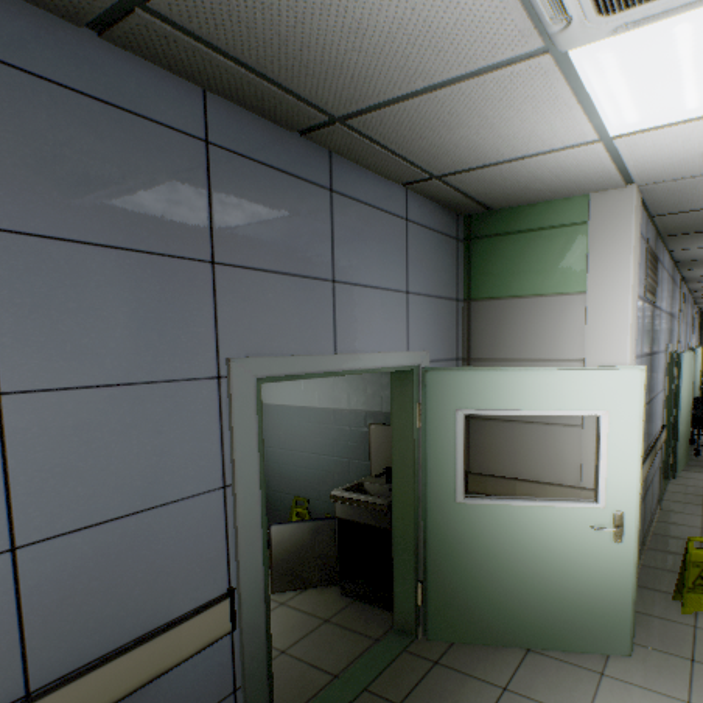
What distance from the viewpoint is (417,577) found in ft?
11.8

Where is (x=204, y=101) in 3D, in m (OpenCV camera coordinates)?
(-0.59, -1.01, 2.19)

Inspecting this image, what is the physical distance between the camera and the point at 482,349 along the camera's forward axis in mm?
4120

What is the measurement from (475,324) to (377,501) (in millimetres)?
1681

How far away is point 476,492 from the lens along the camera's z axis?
4.09m

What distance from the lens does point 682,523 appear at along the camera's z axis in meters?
5.76

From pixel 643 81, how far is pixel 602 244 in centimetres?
161

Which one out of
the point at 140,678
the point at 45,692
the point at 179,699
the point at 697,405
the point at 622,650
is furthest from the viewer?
the point at 697,405

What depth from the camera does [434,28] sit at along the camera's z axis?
178 cm

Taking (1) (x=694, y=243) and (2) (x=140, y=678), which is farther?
(1) (x=694, y=243)

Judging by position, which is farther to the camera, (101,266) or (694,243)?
(694,243)

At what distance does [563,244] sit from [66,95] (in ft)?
10.5

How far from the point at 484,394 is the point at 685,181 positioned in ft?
6.32

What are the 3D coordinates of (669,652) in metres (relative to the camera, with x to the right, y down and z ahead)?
(2.30, 2.18, 3.28)

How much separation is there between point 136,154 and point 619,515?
135 inches

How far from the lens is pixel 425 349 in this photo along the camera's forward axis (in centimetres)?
370

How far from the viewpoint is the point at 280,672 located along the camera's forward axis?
10.7 ft

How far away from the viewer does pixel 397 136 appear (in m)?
2.64

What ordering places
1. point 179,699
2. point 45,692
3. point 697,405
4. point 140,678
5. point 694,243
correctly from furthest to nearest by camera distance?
point 697,405
point 694,243
point 179,699
point 140,678
point 45,692

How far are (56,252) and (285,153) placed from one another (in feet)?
4.09

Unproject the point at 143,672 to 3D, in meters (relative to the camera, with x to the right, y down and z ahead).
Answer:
(-0.78, 1.22, 1.80)

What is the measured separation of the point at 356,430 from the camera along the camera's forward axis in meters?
4.85

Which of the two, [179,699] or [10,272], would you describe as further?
[179,699]
